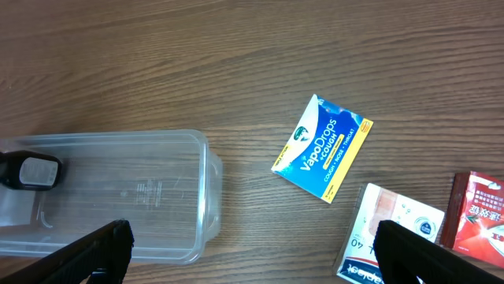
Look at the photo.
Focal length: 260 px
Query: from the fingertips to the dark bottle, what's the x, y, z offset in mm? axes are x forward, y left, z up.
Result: 252, 301, -4
